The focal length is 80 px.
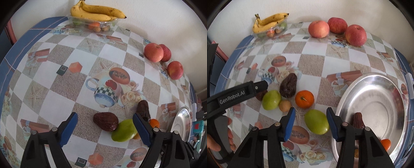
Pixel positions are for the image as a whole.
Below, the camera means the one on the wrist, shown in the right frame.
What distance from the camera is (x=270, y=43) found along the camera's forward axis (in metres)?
0.28

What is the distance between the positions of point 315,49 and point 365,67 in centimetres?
15.3

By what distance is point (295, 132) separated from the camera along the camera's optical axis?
0.14 m

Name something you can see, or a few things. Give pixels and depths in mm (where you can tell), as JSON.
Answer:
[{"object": "small brown fruit", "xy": [284, 106], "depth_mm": 149}, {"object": "steel bowl", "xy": [375, 93], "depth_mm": 151}, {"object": "small orange", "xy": [386, 144]}, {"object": "dark fruit", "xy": [357, 120], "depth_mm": 120}]

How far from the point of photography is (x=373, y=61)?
0.603 ft

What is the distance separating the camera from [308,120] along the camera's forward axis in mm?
127

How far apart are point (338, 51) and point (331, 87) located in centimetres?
11.4

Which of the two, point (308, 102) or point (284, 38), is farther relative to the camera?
point (284, 38)

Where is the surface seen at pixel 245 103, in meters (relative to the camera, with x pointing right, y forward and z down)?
(-0.204, 0.182, 0.057)

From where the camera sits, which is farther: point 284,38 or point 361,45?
point 284,38

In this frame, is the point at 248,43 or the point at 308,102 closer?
the point at 308,102

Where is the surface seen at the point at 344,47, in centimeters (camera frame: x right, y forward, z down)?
(10.8, 21.9, -11.9)

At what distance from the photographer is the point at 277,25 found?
0.845 feet

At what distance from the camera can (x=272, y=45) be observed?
266mm

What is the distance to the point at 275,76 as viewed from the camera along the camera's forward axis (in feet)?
0.68

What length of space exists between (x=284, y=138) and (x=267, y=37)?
0.44 m

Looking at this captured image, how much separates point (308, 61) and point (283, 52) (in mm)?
95
